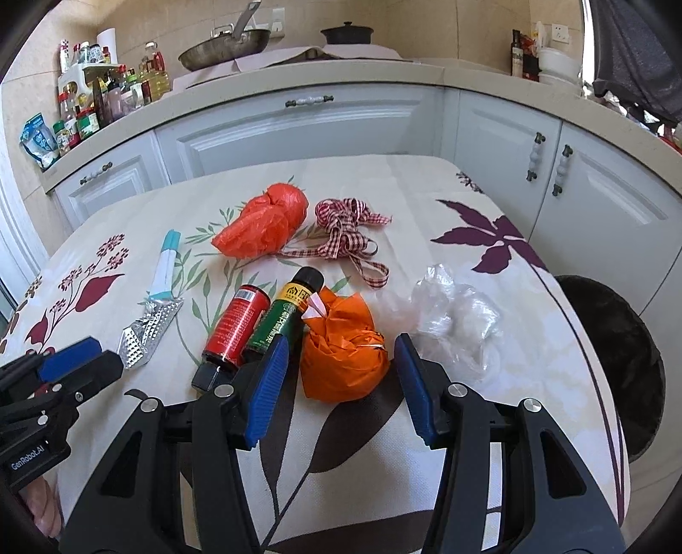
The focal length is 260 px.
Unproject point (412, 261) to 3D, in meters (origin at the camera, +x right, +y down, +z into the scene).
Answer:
(0.054, -0.010, 0.196)

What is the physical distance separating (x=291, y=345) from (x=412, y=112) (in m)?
0.74

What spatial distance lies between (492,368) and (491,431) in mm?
51

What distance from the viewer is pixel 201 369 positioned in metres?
0.12

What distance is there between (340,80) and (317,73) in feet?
0.20

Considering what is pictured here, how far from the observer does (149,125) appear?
0.42m

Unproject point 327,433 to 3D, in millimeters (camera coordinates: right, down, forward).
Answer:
(-7, 76, 110)

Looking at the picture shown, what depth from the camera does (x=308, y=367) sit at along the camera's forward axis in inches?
4.33

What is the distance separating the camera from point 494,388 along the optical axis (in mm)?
117

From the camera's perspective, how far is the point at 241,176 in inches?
14.25

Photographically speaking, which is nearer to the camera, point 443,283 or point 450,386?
point 450,386

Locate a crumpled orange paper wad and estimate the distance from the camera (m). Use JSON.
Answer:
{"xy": [341, 354], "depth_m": 0.104}

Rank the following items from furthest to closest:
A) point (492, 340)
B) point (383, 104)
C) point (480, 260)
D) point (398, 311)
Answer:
point (383, 104) > point (480, 260) > point (398, 311) > point (492, 340)

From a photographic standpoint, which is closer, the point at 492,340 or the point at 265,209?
the point at 492,340

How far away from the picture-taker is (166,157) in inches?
19.65

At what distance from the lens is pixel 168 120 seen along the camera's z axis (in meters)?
0.44

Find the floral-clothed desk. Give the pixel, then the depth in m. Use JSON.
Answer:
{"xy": [554, 369], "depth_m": 0.116}

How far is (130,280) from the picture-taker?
0.663 feet

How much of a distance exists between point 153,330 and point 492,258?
0.27 meters
